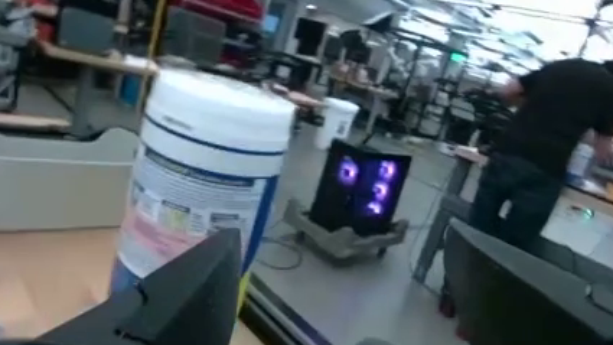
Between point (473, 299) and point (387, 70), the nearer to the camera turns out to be point (473, 299).
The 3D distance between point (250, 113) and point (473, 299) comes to 26 cm.
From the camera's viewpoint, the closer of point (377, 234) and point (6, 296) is point (6, 296).
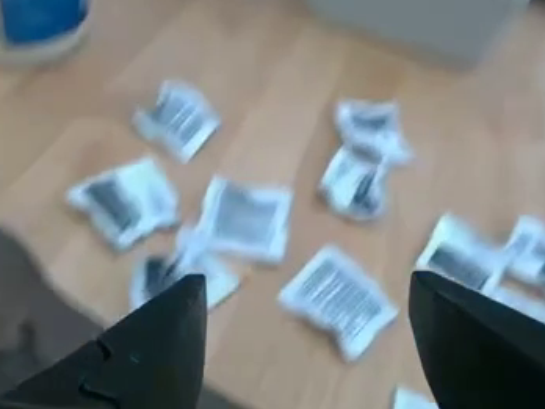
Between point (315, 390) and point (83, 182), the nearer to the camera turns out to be point (315, 390).
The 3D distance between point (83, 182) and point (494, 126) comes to 33 cm.
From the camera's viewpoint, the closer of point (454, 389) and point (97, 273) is point (454, 389).
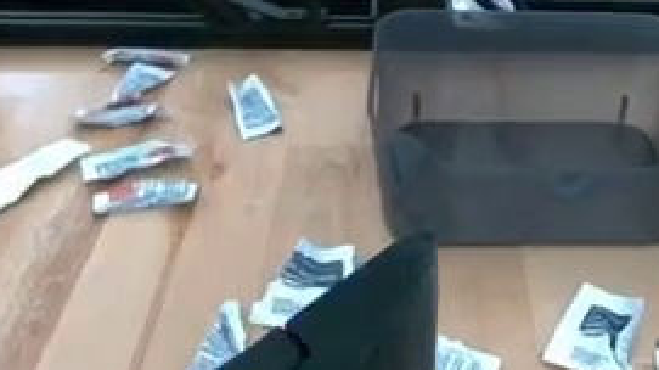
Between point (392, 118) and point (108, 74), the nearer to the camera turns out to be point (392, 118).
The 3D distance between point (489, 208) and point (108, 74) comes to 32 cm.
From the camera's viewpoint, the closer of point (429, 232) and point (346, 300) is point (346, 300).
